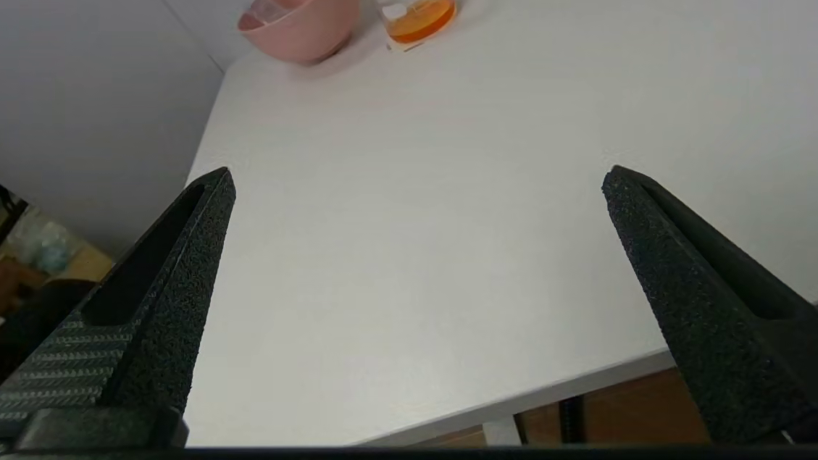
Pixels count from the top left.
<question>In terms of the image's left and right, which way does the pink bowl at pixel x=304, y=37 go to reach the little yellow liquid?</question>
<answer>right</answer>
<question>Is the width of the little yellow liquid greater than 7.2 cm? Reply YES or NO.</question>
<answer>NO</answer>
